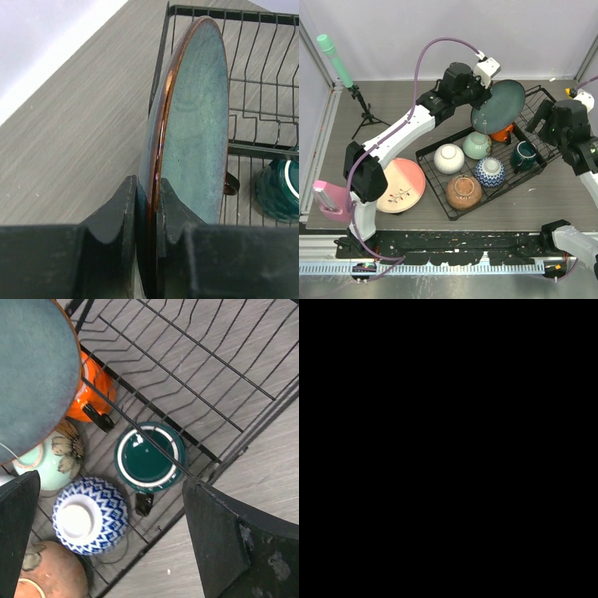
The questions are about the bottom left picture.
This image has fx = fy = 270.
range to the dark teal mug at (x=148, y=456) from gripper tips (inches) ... 6.3
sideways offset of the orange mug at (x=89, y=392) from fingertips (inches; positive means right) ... -1.2
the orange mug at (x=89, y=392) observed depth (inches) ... 13.3
